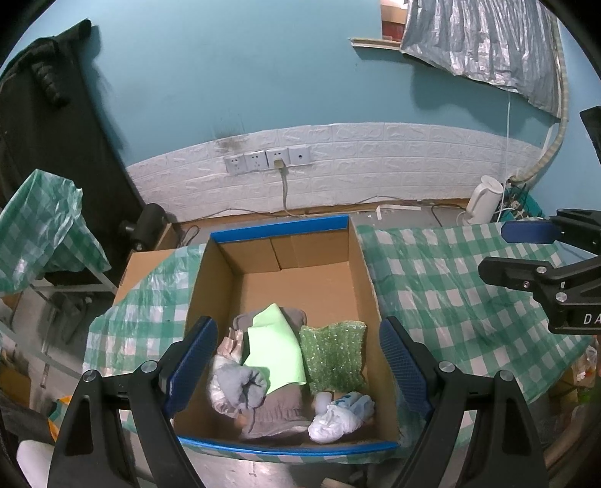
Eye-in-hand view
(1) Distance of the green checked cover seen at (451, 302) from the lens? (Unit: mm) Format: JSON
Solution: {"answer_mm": 343}
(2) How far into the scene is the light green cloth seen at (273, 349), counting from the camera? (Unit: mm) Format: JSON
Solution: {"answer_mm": 270}
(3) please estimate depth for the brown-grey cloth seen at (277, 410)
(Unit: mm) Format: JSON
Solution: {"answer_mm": 218}
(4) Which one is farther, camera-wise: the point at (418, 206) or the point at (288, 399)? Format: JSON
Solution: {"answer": "point at (418, 206)"}
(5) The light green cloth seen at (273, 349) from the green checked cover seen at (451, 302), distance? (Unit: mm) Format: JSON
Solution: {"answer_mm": 311}
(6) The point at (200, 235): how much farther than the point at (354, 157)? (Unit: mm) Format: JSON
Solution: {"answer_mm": 197}
